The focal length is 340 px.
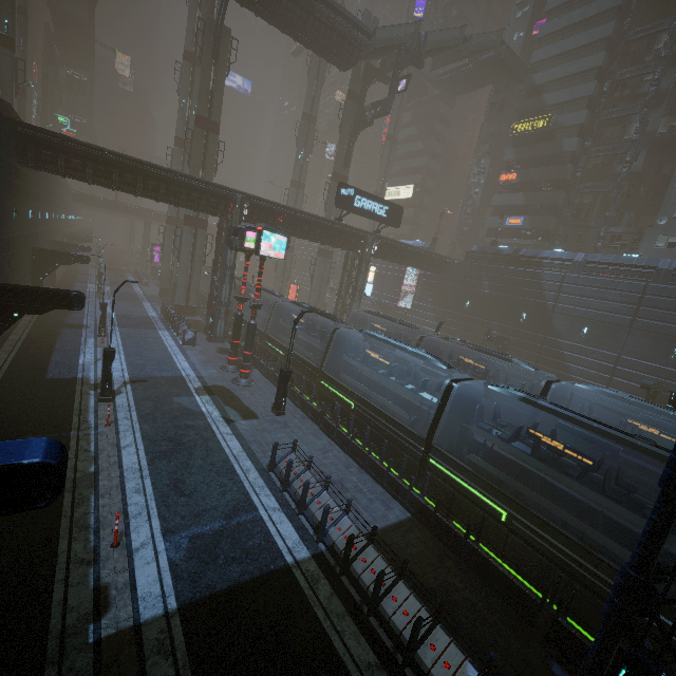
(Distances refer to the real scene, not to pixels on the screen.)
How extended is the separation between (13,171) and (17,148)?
1281 mm

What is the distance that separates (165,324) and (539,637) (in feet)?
104

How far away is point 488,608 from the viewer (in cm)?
915

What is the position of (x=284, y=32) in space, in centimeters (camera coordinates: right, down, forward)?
(-488, -2796, 3091)

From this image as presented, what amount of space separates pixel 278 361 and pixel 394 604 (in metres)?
16.8

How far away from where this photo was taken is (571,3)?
41219 mm

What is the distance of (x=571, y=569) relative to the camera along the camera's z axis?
9.48 m

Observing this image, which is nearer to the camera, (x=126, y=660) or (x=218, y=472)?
(x=126, y=660)

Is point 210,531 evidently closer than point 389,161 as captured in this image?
Yes

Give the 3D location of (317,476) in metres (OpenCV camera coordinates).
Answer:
(-0.81, 5.47, 13.30)

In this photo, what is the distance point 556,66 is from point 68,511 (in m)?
61.7

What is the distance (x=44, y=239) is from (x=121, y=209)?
3822 centimetres

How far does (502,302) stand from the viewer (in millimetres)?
36344

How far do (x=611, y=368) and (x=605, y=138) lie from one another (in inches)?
1182

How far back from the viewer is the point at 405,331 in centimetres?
2702

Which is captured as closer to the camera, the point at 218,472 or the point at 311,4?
the point at 218,472

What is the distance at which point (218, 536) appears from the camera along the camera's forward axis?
965 cm

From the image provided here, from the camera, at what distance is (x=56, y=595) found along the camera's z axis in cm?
731

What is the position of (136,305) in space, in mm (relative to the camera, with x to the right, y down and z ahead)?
(-21357, -3419, 35875)

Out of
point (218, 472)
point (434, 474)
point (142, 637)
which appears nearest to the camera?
point (142, 637)

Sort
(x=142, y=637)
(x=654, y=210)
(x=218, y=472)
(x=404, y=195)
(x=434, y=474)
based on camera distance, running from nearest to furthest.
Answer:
1. (x=142, y=637)
2. (x=218, y=472)
3. (x=434, y=474)
4. (x=654, y=210)
5. (x=404, y=195)

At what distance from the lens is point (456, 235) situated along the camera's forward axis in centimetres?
5400

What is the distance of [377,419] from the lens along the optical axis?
1599cm
